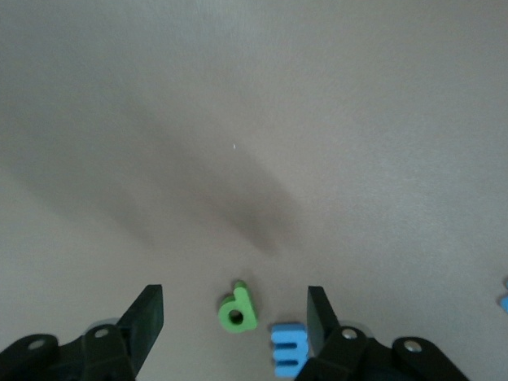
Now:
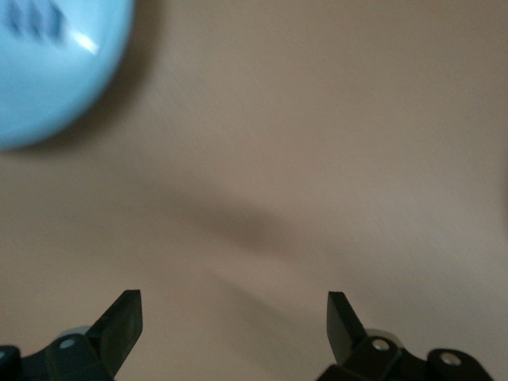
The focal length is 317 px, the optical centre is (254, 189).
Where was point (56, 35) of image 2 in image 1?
out of view
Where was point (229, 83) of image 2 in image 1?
out of view
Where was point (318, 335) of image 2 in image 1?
[383, 97]
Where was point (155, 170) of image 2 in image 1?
out of view
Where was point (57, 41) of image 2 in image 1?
out of view
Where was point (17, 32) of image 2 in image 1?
out of view
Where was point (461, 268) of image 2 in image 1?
out of view
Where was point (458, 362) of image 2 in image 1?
on the gripper
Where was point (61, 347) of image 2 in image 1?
on the gripper
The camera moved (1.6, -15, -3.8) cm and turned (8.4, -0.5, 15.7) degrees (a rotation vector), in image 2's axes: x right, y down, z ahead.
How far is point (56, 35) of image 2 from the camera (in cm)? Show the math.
In image 1: out of view, so can't triangulate
Depth ≈ 20.5 cm
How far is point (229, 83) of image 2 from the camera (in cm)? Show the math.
In image 1: out of view, so can't triangulate
Depth ≈ 21.1 cm
